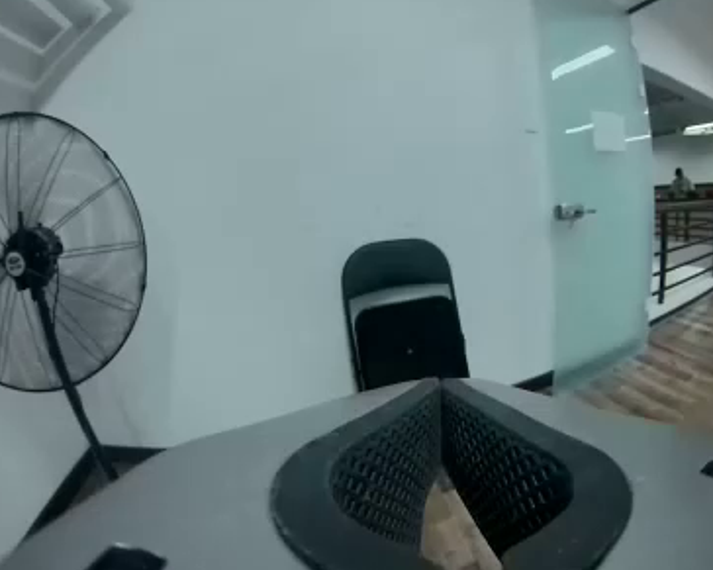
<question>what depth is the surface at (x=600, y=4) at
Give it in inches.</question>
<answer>About 34.0 inches</answer>
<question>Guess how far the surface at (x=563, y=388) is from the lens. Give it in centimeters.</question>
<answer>About 136.1 centimeters</answer>
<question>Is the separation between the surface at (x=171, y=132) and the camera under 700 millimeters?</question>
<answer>No</answer>
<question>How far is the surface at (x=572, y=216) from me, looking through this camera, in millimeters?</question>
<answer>About 1091 millimeters</answer>
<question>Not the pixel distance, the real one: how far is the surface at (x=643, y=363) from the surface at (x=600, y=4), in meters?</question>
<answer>About 2.324 meters</answer>
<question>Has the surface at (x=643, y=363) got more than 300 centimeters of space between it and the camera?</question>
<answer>No</answer>
